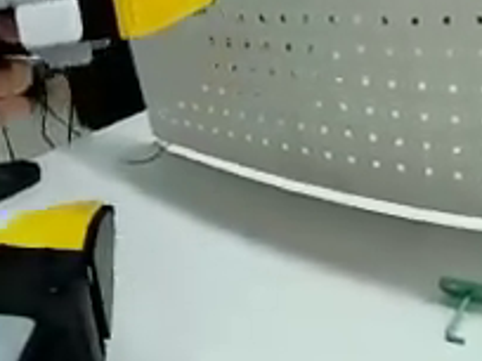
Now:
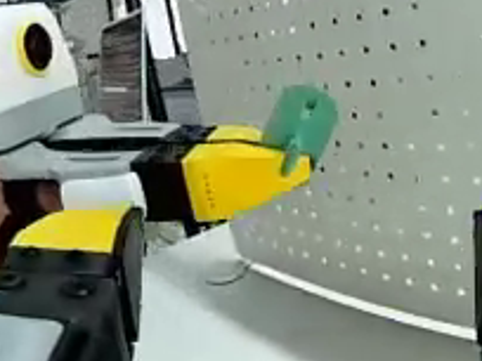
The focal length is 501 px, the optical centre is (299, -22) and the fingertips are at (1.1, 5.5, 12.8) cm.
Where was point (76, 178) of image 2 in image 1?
[28, 3]
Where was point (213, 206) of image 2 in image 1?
[135, 23]
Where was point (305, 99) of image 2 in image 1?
out of view
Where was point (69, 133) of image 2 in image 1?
out of view
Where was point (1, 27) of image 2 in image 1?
out of view
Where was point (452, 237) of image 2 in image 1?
[341, 103]
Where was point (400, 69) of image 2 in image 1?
out of view
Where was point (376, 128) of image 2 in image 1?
[275, 1]
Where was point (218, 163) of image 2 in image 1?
out of view
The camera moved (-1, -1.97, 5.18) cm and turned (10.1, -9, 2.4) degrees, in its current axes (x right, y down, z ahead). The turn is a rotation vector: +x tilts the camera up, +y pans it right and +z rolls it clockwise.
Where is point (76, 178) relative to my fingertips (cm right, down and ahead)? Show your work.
In image 1: (28, 3)
Lens distortion: too large to triangulate
Depth by eye: about 17.0 cm
Right of the camera: about -8.7 cm
Down from the camera: about 7.8 cm
From the fingertips = (right, down, depth) - fingertips = (-8.7, 7.8, 17.0) - (1.1, 5.5, 12.8) = (-9.8, 2.3, 4.2) cm
Would closing now pinch that exact spot? no
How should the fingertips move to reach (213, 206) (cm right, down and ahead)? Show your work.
In image 1: (135, 23)
Lens distortion: too large to triangulate
Depth by eye: about 17.3 cm
Right of the camera: about -3.2 cm
Down from the camera: about 8.6 cm
From the fingertips = (right, down, depth) - fingertips = (-3.2, 8.6, 17.3) - (1.1, 5.5, 12.8) = (-4.3, 3.1, 4.5) cm
Would closing now pinch that exact spot? no
